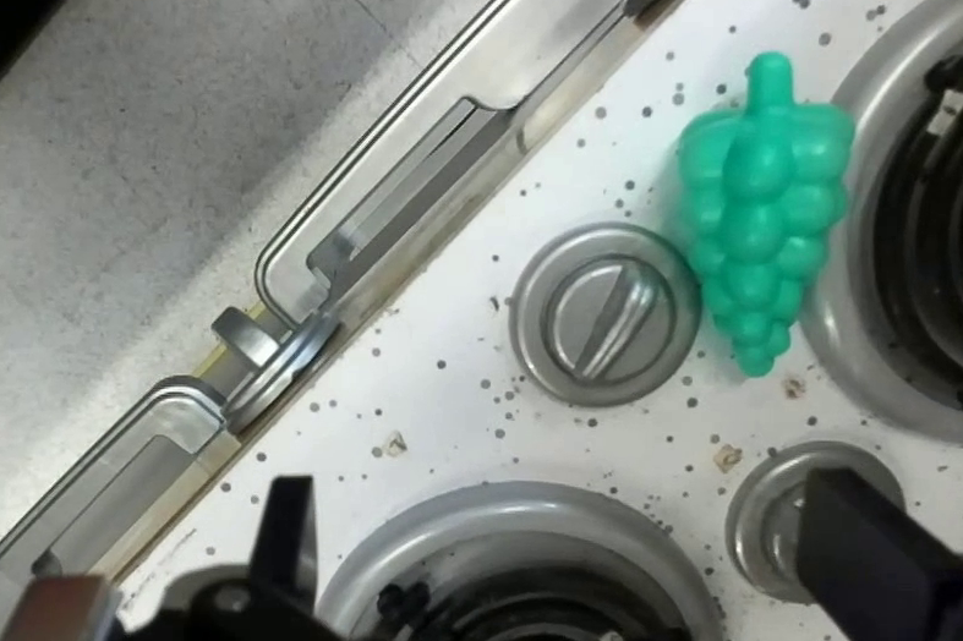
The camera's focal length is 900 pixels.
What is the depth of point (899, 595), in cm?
12.3
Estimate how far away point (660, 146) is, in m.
0.244
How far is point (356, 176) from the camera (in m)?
0.383
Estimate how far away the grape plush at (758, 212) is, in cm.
21.5
